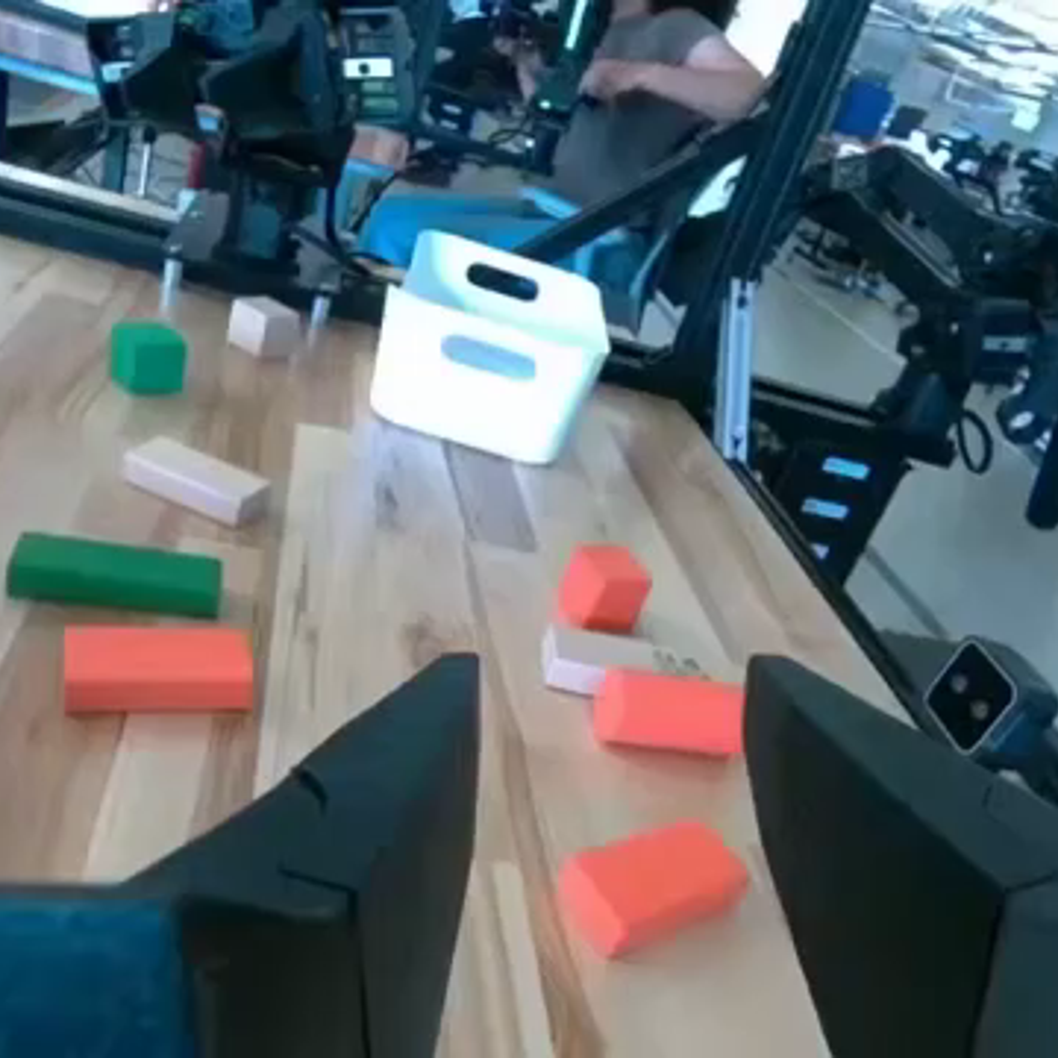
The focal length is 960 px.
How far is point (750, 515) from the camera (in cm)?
64.0
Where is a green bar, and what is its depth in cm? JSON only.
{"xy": [74, 571], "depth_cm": 35.5}
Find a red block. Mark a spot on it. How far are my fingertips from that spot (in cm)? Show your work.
Where the fingertips would meet: pixel (629, 704), depth ≈ 11.0 cm
Red block: pixel (648, 883), depth ≈ 30.8 cm
Ahead = object depth - fingertip depth = 30.8 - 11.0 = 19.8 cm
Right of the fingertips ≈ 2.5 cm
Down from the fingertips ≈ 9.3 cm
Distance = √(ahead² + right² + down²) = √(19.8² + 2.5² + 9.3²) = 22.0 cm
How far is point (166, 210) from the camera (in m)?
0.776
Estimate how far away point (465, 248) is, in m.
0.717
